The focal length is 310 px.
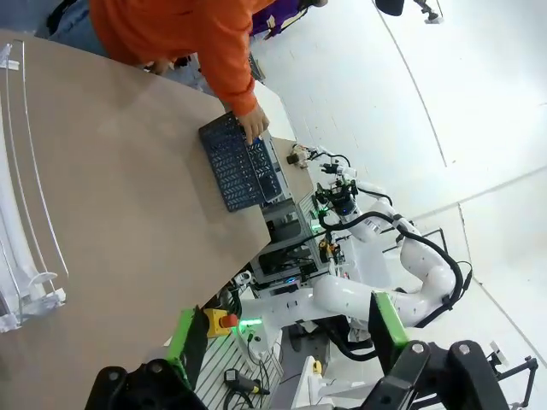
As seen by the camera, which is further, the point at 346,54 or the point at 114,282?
the point at 346,54

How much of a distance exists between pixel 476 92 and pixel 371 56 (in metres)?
1.555

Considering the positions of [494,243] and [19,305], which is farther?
[494,243]

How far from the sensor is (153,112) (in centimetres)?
68.2

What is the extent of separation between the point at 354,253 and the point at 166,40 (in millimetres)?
2706

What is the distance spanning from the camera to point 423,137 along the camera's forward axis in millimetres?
3792

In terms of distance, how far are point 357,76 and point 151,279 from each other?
418.9 cm

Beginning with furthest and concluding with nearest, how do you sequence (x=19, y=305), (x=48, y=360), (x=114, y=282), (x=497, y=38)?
(x=497, y=38)
(x=114, y=282)
(x=48, y=360)
(x=19, y=305)

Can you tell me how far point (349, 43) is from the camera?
380.0 centimetres

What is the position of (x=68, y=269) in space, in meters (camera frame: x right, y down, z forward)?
(-0.298, 0.069, 0.363)

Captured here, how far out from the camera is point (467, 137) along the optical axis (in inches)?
140.20

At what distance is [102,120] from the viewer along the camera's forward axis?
0.504 meters

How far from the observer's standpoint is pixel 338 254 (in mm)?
3086

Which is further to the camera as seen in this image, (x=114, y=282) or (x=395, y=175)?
(x=395, y=175)

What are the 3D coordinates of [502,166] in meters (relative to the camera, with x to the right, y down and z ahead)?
(3.099, -0.758, 3.458)

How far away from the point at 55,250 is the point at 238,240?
0.611 metres

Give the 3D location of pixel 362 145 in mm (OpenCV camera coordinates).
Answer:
(1162, -1047, 4108)

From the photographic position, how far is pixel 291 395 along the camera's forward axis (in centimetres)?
119.6

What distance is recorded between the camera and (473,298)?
11.032ft

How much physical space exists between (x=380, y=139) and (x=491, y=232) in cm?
211.4

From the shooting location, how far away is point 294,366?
335.8cm

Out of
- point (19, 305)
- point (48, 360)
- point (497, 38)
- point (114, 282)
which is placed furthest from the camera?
point (497, 38)

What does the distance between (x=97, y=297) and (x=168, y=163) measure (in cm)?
39.2
